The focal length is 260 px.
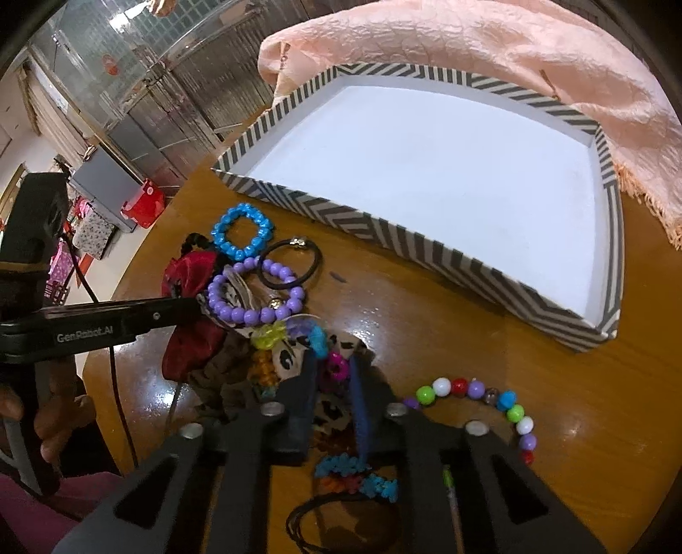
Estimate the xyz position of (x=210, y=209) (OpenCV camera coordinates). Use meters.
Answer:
(-0.130, -0.088, 0.252)

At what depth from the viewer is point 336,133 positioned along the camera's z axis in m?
0.23

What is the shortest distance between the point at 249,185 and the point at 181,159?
168.9 cm

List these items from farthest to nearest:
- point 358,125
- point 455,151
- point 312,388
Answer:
point 358,125
point 455,151
point 312,388

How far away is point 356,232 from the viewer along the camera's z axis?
0.16m

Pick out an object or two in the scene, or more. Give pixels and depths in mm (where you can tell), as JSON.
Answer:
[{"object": "peach scarf", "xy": [490, 47]}, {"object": "pink flower charm", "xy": [337, 369], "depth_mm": 116}, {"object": "striped tray", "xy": [384, 222], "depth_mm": 126}]

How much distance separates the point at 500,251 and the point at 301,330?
12.5 cm

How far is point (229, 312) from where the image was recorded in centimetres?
15.1

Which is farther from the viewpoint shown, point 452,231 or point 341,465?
point 452,231

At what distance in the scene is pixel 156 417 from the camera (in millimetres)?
165

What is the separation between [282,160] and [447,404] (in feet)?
0.82

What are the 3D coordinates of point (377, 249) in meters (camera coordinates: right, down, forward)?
(0.030, -0.026, 0.163)

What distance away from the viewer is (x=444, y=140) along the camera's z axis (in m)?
0.18

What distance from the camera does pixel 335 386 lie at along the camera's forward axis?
11.6cm

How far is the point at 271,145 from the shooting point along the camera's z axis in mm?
254

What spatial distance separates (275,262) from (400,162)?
12.6cm

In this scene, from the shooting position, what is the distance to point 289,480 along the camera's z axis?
0.12 meters
